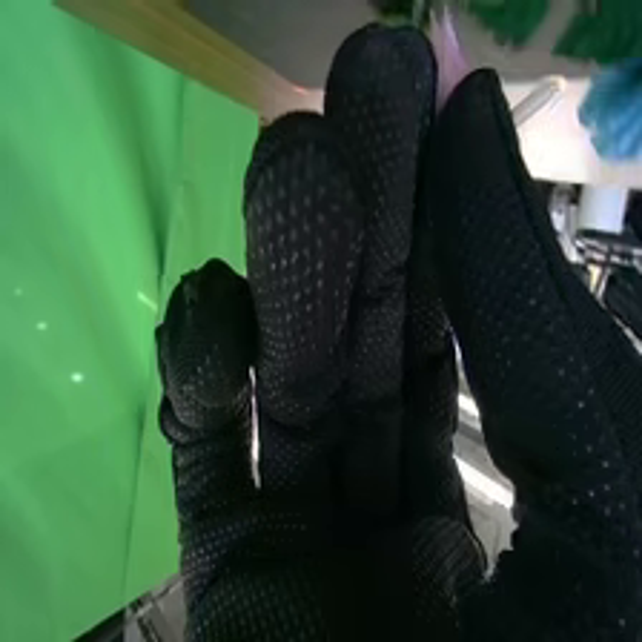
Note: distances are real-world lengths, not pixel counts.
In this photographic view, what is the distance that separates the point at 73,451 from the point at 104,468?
103mm

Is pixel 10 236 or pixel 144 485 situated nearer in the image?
pixel 10 236

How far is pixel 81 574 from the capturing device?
3.309ft

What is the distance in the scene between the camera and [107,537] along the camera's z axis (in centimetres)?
106.5

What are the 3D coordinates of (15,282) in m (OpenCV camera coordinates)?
(-0.792, -0.052, 0.825)

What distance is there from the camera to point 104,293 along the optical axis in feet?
3.298

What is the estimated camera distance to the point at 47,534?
92.7 cm

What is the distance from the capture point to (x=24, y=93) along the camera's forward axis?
80.7cm

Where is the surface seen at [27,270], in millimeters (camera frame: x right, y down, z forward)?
(-778, -70, 841)

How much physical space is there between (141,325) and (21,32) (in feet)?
1.736

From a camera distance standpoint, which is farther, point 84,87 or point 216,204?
point 216,204

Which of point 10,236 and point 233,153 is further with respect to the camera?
point 233,153

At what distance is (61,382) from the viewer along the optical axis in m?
0.929

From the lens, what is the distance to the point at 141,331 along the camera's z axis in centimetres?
111.1

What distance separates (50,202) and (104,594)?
72.2 centimetres

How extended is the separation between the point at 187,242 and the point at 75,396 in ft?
1.438

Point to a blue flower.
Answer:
(617,107)

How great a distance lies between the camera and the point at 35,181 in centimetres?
84.1
